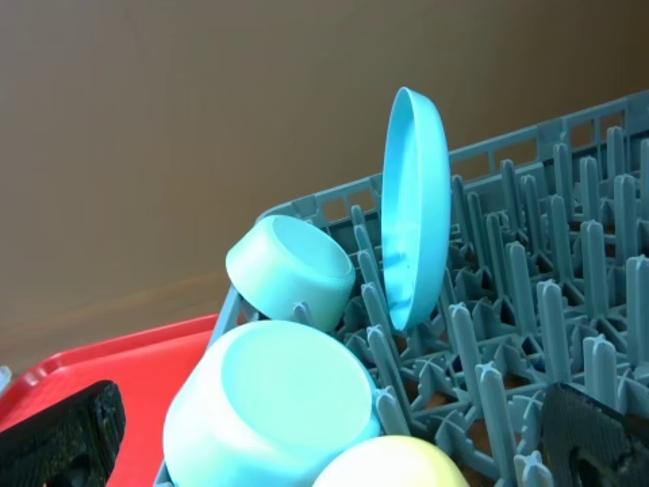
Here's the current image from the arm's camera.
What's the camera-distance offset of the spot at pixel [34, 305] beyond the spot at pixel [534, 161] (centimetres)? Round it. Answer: Approx. 24 centimeters
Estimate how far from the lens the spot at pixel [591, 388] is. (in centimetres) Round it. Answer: Approx. 22 centimeters
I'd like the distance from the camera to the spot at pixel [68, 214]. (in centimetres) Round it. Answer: Approx. 65 centimeters
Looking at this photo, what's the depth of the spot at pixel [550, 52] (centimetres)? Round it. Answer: Approx. 53 centimeters
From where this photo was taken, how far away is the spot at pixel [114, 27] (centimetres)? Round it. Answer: Approx. 54 centimeters
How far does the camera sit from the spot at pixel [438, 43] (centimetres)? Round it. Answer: Approx. 53 centimeters
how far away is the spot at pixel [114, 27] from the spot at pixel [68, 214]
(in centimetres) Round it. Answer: Approx. 28 centimeters
